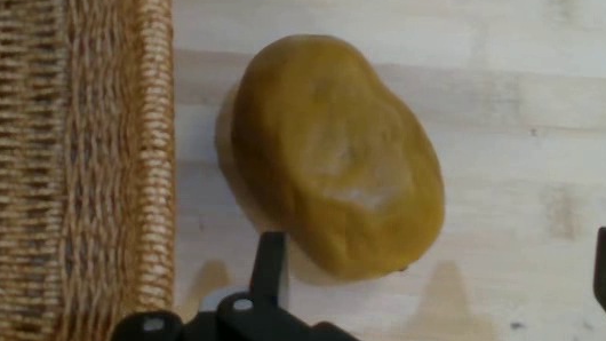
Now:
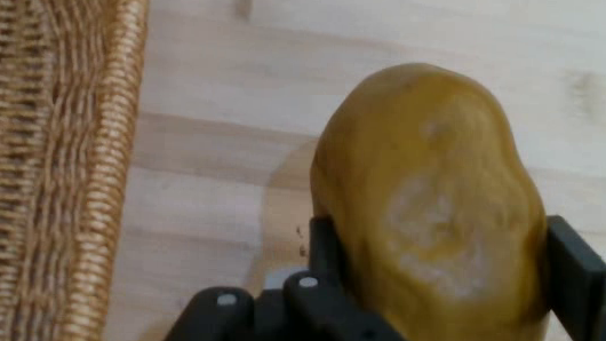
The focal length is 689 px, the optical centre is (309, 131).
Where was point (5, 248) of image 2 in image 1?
[46, 185]
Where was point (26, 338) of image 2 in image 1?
[82, 265]
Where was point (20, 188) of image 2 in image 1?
[51, 127]
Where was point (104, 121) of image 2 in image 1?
[147, 47]
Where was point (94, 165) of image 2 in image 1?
[146, 88]
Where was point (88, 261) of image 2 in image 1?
[155, 176]
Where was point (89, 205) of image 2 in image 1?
[147, 125]
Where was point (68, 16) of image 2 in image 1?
out of view
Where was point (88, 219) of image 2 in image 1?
[149, 138]
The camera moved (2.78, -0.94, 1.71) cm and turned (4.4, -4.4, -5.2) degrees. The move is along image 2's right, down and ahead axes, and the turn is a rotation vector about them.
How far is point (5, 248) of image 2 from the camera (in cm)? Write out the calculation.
In image 1: (46, 185)
Lens distortion: small
With the camera's turn undone = (46, 185) rotated by (-4.4, 4.4, 5.2) degrees = (97, 215)
Disparity in x = 97 - 5 = 92 px
Pixels from centre = 97 - 309 = -212 px
Depth = (focal length * move right - pixels from centre * move ahead) / disparity = (689 * 2.78 - (-212) * 1.71) / 92 = (1915.42 - (-362.52)) / 92 = 2277.94 / 92 = 24.8 cm
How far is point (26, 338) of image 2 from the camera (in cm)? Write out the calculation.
In image 1: (82, 265)
Lens distortion: small
With the camera's turn undone = (82, 265) rotated by (-4.4, 4.4, 5.2) degrees = (123, 298)
Disparity in x = 123 - 26 = 97 px
Pixels from centre = 123 - 309 = -186 px
Depth = (focal length * move right - pixels from centre * move ahead) / disparity = (689 * 2.78 - (-186) * 1.71) / 97 = (1915.42 - (-318.06)) / 97 = 2233.48 / 97 = 23.0 cm
